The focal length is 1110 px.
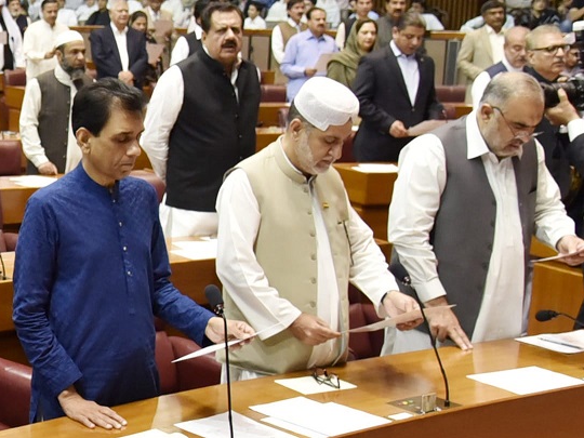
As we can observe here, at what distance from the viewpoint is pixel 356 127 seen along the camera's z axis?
8008mm

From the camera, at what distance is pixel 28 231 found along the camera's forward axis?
7.72 feet

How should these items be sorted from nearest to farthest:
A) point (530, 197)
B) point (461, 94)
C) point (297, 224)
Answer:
point (297, 224) → point (530, 197) → point (461, 94)

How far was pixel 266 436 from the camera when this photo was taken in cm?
238

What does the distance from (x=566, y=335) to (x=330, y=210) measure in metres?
1.00

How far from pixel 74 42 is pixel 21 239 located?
3641 millimetres

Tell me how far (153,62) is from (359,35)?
2.60 meters

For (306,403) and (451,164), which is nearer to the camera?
(306,403)

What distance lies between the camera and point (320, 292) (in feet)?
9.42

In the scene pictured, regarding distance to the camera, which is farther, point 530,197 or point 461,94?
point 461,94

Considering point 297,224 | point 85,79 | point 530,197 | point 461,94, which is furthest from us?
point 461,94

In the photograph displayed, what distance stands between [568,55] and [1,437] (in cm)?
383

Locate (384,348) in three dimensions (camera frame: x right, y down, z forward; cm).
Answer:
(30, 42, 357)

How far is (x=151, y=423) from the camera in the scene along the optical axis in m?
2.42

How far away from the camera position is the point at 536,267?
516 cm

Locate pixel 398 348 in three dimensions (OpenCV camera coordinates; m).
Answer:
(0.34, 0.41, 3.50)

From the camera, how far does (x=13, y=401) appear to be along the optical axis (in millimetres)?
3268

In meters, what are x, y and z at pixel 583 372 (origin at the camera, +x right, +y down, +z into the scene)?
(0.80, 0.42, 3.04)

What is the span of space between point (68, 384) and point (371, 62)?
12.9ft

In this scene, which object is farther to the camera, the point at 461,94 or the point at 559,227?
the point at 461,94

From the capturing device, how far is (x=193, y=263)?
4121mm

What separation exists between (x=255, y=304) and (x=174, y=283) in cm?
137

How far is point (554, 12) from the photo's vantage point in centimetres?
1316
